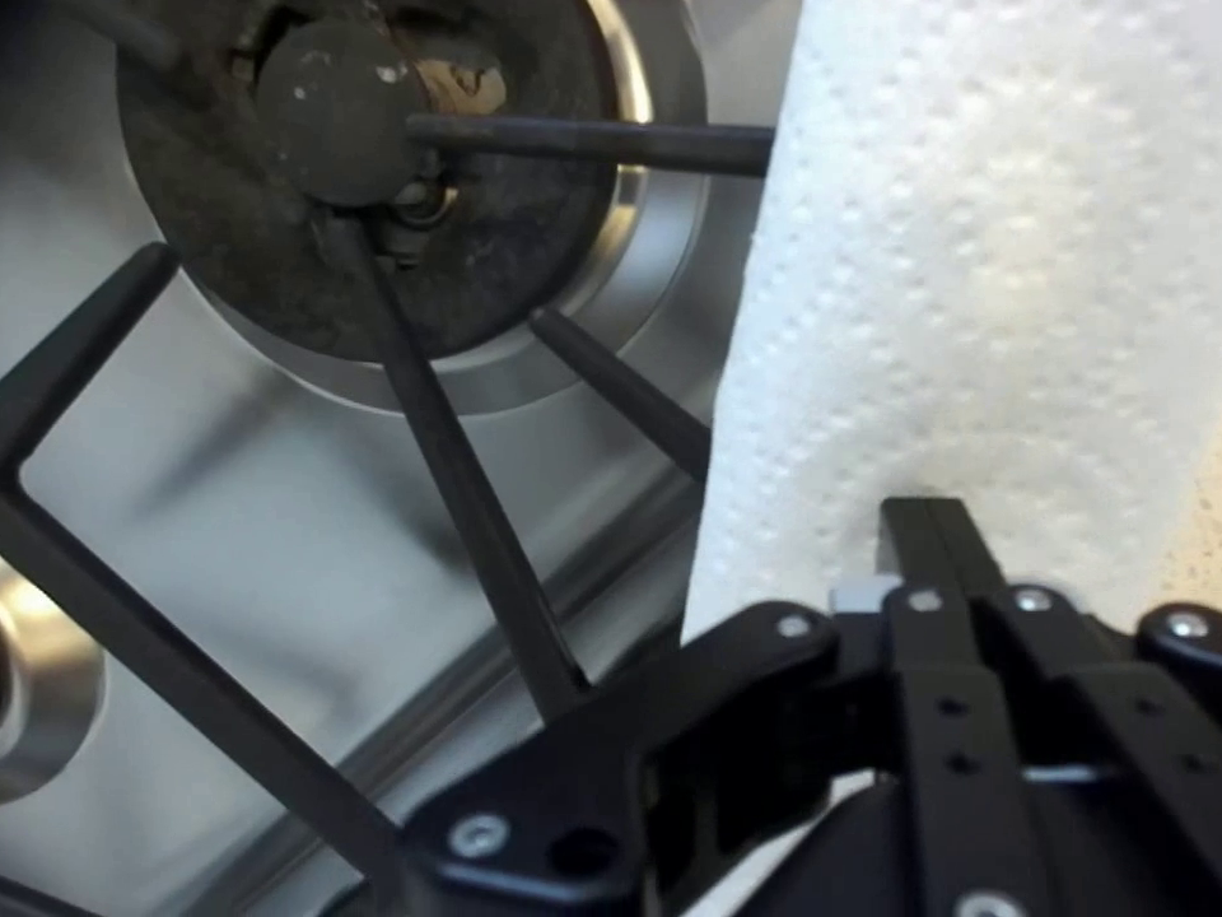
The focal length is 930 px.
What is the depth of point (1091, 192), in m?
0.147
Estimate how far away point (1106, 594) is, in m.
0.173
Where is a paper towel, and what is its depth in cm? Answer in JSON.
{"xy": [1043, 150], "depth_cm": 14.6}
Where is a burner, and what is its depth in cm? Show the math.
Pixel: (318, 71)
Edge pixels: (138, 181), (614, 181)
Apparent span = 614 - 138 = 476 px
Real span ~ 11.4 cm
Depth = focal length * real span / apparent span = 930 * 11.4 / 476 = 22.3 cm
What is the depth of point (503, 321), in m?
0.225
